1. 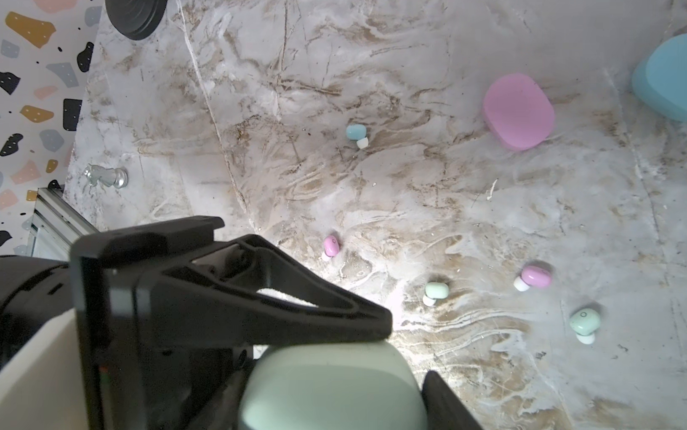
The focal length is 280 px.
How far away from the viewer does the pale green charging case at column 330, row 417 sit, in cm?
roughly 8.1 cm
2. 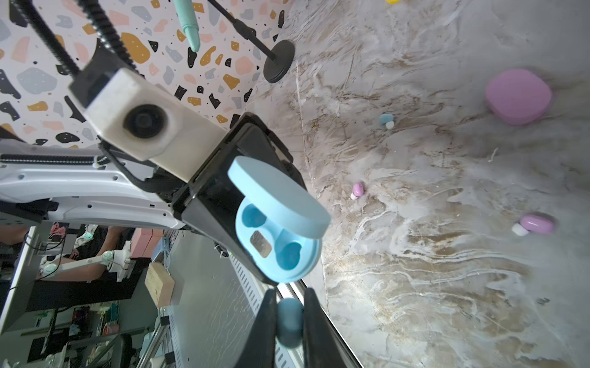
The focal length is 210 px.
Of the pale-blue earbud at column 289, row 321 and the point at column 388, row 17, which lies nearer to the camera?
the pale-blue earbud at column 289, row 321
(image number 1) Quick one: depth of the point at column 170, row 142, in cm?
roughly 40.1 cm
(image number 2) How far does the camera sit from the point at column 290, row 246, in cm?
roughly 11.0 cm
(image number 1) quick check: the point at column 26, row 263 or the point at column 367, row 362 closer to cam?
the point at column 367, row 362
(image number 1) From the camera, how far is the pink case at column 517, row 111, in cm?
roughly 23.8 cm
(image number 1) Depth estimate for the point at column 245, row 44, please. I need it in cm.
roughly 35.4 cm
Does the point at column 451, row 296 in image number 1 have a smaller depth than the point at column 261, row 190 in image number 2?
no
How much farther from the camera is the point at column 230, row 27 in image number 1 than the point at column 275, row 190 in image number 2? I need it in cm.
27.1 cm
